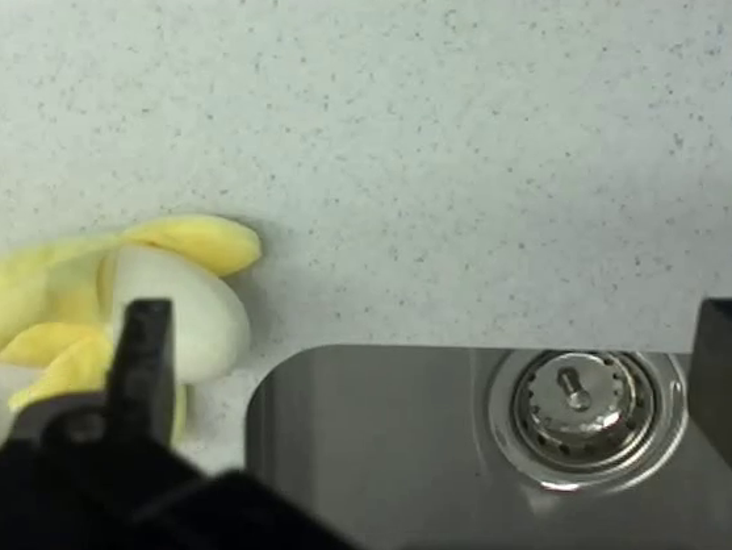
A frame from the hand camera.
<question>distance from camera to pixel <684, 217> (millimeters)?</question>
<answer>About 407 mm.</answer>
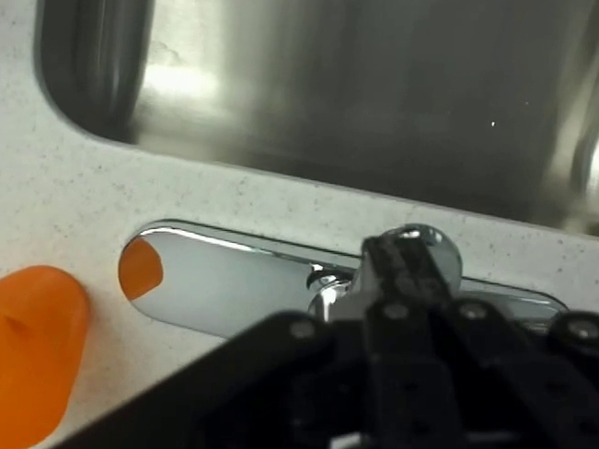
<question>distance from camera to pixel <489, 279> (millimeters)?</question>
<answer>About 378 mm.</answer>
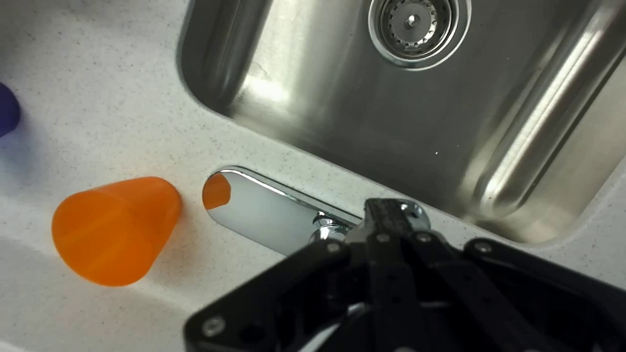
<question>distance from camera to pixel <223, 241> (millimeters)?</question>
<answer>About 348 mm.</answer>
